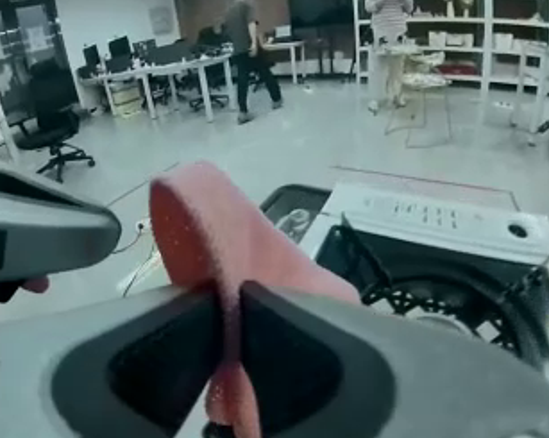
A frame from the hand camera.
- How far away from the viewer does the spot at pixel 70,0 sit?
- 3.10 m
- Estimate the true distance between the spot at pixel 43,127 and the spot at pixel 363,111.
- 3.45 m
- 0.98 m: is the spot at pixel 390,183 farther than that from the camera?
- Yes
- Could you estimate how far the spot at pixel 61,20 is from the camera?
- 3.16 m
- In this picture, how far from the camera is the spot at pixel 387,67?
- 2.61 m
